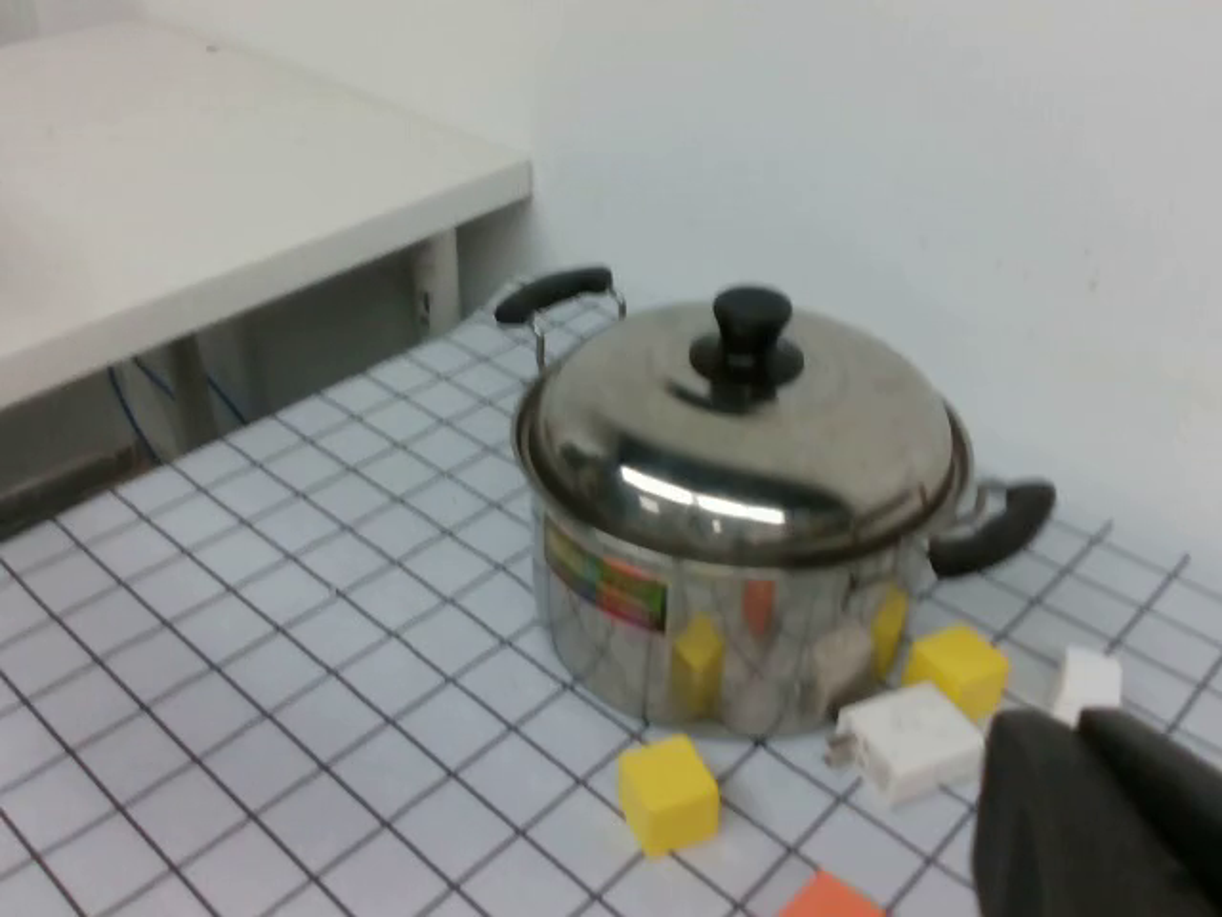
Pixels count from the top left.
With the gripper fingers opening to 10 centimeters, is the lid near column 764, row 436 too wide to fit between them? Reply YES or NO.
YES

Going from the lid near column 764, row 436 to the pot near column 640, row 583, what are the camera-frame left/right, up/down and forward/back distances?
5.4 centimeters to the left, 6.4 centimeters down, 0.4 centimeters forward

